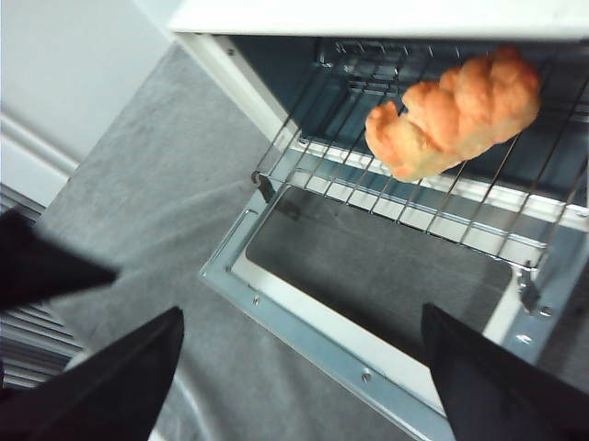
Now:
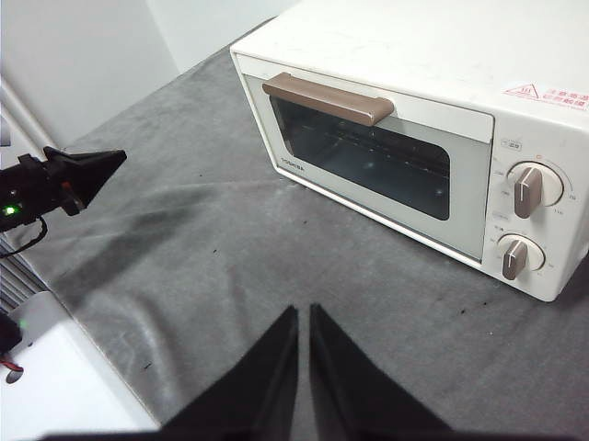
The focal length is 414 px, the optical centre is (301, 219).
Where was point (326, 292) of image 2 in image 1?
[381, 309]
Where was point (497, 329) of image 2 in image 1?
out of view
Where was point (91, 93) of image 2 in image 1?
[94, 98]
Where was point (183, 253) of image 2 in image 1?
[207, 283]
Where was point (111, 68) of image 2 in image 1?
[105, 65]
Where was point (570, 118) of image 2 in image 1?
out of view
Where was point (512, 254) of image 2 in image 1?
out of view
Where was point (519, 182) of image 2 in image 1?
out of view
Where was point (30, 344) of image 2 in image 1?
hidden
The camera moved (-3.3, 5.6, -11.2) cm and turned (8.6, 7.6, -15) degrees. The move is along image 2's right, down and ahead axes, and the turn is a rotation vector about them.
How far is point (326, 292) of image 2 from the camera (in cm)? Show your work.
Match in image 1: (381, 309)
Lens distortion: small
With the camera's turn undone = (381, 309) rotated by (-8.6, -7.6, 15) degrees = (293, 386)
Parallax in y = 386 − 292 = 94 px
Pixels from centre = 386 − 219 = 167 px
Depth = (focal length × move down − pixels from centre × move ahead) ÷ parallax = (414 × 5.6 − 167 × (-11.2)) ÷ 94 = (2318.4 − (-1870.4)) ÷ 94 = 4188.8 ÷ 94 = 44.6 cm
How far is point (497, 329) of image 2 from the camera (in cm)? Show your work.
Match in image 1: out of view, so can't triangulate
Depth ≈ 37.3 cm
